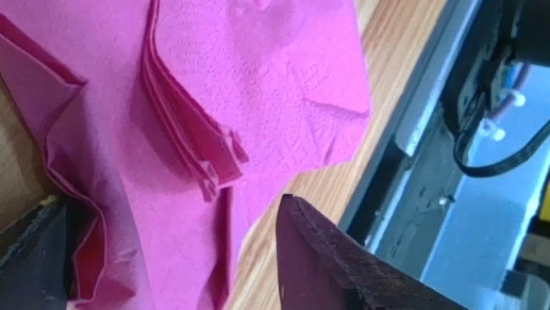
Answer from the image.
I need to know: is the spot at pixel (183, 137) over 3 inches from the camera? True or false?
True.
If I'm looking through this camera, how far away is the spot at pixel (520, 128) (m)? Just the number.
0.561
